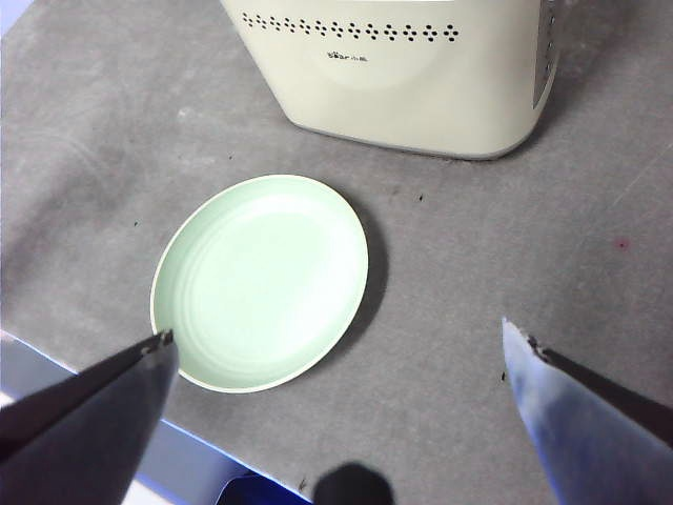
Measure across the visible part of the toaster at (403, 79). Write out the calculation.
True span ≈ 23.9 cm
Endpoints: (265, 79), (552, 79)
Span in pixels = 552 - 265 = 287 px
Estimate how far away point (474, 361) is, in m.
0.344
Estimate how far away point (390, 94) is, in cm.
36.1
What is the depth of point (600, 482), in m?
0.093
